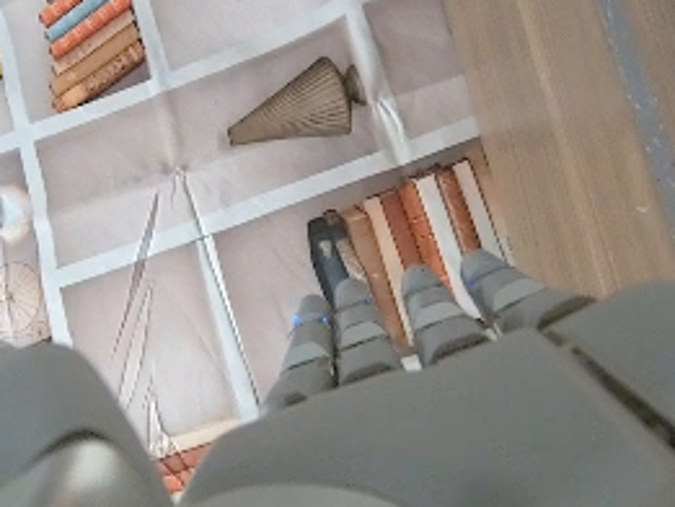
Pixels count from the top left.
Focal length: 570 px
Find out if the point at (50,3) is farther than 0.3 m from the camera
yes
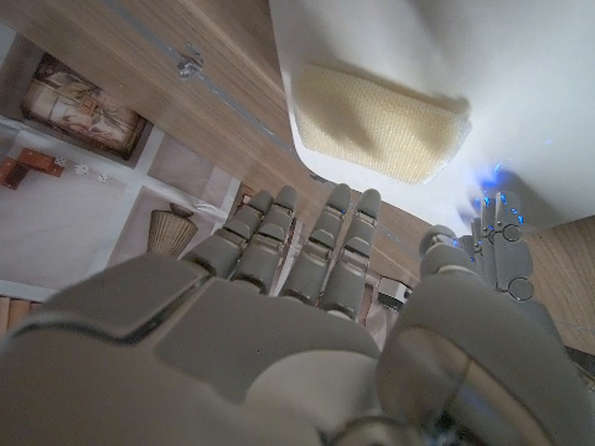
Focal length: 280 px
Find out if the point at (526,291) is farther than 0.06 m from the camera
yes
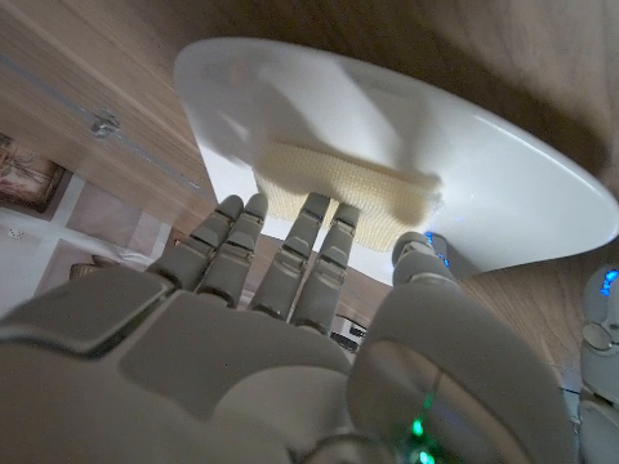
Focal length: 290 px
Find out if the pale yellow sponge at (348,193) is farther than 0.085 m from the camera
yes
